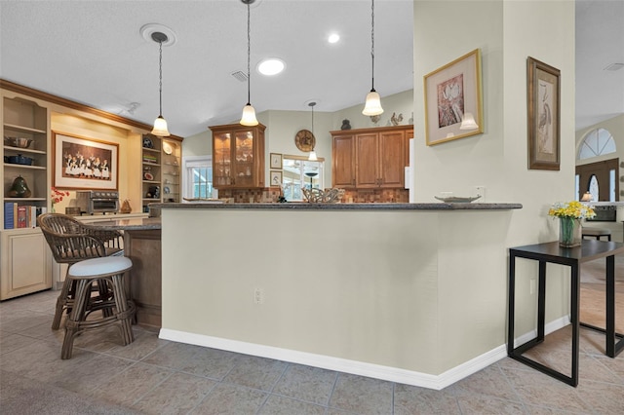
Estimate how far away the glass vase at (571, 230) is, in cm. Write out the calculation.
Opposite edges: (570, 217), (570, 247)
True span ~ 21.1 cm
Span in the image = 247 - 217 = 30 px
Focal length ~ 280 px
Distance from the camera = focal length * true span / span in the image = 280 * 21.1 / 30 = 196.9 cm
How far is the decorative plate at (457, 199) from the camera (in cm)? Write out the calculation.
Opposite edges: (434, 198), (480, 197)
True span ~ 29.5 cm
Span in the image = sqrt((480 - 434)**2 + (198 - 197)**2) = 46 px
Distance from the camera = focal length * true span / span in the image = 280 * 29.5 / 46 = 179.6 cm
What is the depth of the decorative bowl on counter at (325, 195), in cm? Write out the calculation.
Opposite edges: (303, 195), (343, 195)
True span ~ 30.4 cm
Span in the image = 343 - 303 = 40 px
Distance from the camera = focal length * true span / span in the image = 280 * 30.4 / 40 = 212.8 cm
